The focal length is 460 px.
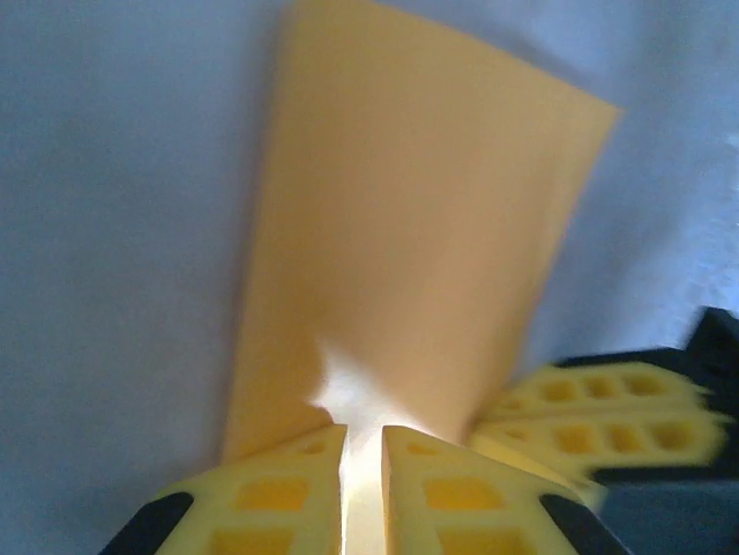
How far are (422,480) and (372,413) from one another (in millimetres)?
37

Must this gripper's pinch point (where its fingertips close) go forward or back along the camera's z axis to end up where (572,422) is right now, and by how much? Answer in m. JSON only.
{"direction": "forward", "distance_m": 0.032}

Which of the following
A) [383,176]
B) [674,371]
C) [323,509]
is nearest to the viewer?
[323,509]

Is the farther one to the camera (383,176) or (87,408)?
(383,176)

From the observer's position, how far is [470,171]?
3.85 inches

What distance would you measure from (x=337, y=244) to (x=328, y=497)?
0.041m

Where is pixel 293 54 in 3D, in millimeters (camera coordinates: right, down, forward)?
(-10, -32, 64)

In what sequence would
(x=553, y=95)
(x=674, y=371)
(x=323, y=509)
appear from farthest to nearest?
(x=674, y=371), (x=553, y=95), (x=323, y=509)

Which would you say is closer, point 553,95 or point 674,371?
point 553,95

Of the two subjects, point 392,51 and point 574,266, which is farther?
point 574,266

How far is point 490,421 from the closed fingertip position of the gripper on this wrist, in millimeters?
59

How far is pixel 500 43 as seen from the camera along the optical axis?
0.090m

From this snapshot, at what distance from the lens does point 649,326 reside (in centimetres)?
24.2

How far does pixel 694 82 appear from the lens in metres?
0.163

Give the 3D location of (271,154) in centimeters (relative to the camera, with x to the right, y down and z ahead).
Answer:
(-1.3, -1.9, 6.7)

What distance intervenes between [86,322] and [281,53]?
1.75 inches

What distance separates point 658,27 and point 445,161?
94 millimetres

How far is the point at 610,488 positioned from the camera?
106 mm

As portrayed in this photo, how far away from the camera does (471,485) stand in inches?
2.81

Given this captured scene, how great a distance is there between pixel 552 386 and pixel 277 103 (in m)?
0.123

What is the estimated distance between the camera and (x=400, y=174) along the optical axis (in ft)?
0.279

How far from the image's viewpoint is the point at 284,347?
8.1 centimetres

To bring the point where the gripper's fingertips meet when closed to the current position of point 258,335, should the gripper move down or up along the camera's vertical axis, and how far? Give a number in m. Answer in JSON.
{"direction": "up", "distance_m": 0.025}

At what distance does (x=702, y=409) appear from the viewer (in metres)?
0.119

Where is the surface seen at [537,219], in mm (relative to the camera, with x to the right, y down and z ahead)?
(48, -17, 124)

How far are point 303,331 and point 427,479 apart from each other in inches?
1.28

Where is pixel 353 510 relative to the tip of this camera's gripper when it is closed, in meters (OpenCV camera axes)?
(-0.003, 0.024, 0.021)
